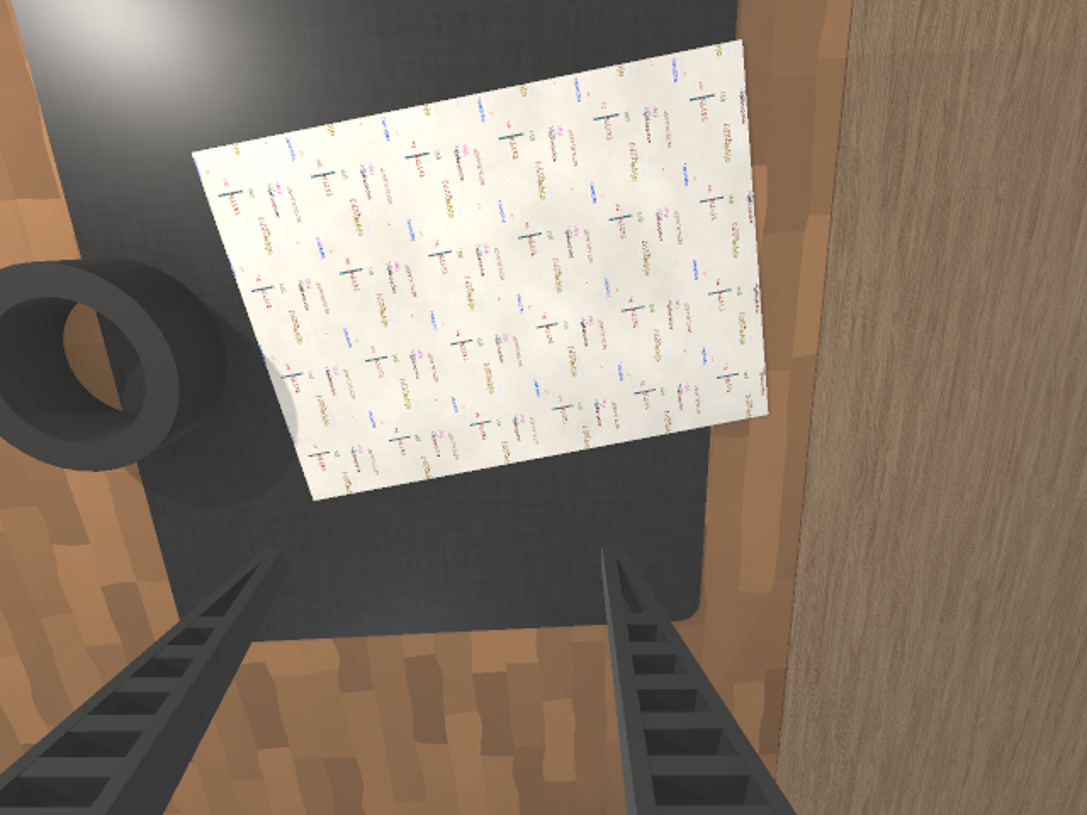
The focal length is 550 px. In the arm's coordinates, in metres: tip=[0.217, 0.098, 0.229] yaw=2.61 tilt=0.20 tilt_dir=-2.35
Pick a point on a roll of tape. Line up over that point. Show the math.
Roll of tape: pixel (55, 393)
Going straight down, the gripper lands at: (491, 361)
Offset right in the image ~ -0.245 m
Offset up in the image ~ -0.006 m
Image right, in the arm's axes = (cos(yaw), sin(yaw)) = (cos(2.61), sin(2.61)) = (-0.862, 0.507)
Image up, in the arm's axes = (-sin(yaw), cos(yaw)) = (-0.507, -0.862)
Move = offset right * image right + offset up * image up = -0.245 * (-0.862, 0.507) + (-0.006) * (-0.507, -0.862) = (0.214, -0.119) m
Goal = tip + move = (0.217, 0.098) + (0.214, -0.119) = (0.431, -0.021) m
Length of the move = sqrt(0.214**2 + (-0.119)**2) = 0.245 m
Already lined up (within 0.02 m)? 0.245 >= 0.02, so no
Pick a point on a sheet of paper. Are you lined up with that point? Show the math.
Sheet of paper: pixel (503, 270)
Going straight down, the gripper lands at: (491, 361)
Offset right in the image ~ 0.009 m
Offset up in the image ~ 0.053 m
Image right, in the arm's axes = (cos(yaw), sin(yaw)) = (cos(2.61), sin(2.61)) = (-0.862, 0.507)
Image up, in the arm's axes = (-sin(yaw), cos(yaw)) = (-0.507, -0.862)
Move = offset right * image right + offset up * image up = 0.009 * (-0.862, 0.507) + 0.053 * (-0.507, -0.862) = (-0.035, -0.041) m
Goal = tip + move = (0.217, 0.098) + (-0.035, -0.041) = (0.182, 0.057) m
Length of the move = sqrt((-0.035)**2 + (-0.041)**2) = 0.054 m
Lined up (within 0.02 m)? 0.054 >= 0.02, so no
